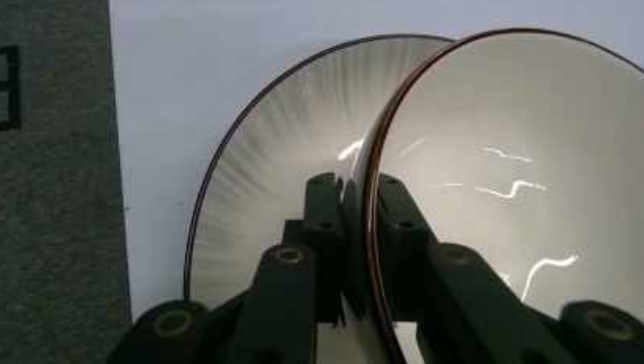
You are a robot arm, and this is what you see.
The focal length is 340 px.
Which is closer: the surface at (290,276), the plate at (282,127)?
The surface at (290,276)
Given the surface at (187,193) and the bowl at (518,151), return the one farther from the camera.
The surface at (187,193)
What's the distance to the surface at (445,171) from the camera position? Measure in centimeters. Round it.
13cm
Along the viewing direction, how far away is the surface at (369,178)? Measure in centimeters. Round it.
8cm
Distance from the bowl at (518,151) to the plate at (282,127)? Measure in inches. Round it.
3in
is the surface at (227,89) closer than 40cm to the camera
Yep
